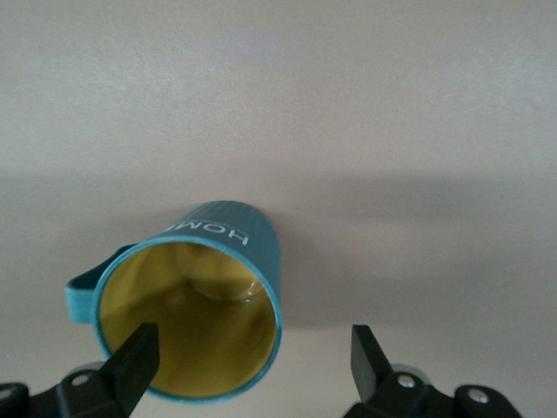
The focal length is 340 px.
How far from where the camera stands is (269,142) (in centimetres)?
22.3

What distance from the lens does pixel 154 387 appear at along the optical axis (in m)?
0.158

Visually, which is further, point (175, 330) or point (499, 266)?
point (499, 266)

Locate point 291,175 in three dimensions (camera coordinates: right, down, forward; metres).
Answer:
(0.008, -0.024, 0.228)

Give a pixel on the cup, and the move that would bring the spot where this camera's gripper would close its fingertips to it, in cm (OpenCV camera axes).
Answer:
[196,300], offset (-4.9, 0.5, 7.6)

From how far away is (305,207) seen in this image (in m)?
0.233

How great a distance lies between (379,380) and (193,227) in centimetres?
10.3

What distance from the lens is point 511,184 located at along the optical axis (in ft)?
0.744

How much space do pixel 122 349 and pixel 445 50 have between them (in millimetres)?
238

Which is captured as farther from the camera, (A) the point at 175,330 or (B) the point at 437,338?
(B) the point at 437,338

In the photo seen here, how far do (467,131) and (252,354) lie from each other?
0.634ft

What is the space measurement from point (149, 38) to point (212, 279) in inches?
6.50

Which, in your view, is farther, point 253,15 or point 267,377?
point 267,377

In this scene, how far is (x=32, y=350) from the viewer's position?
0.261m

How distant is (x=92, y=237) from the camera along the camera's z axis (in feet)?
0.787

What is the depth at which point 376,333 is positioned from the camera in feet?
0.829

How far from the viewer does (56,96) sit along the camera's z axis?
0.219 m

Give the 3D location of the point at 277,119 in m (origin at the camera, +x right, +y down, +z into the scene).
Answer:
(-0.002, -0.059, 0.220)
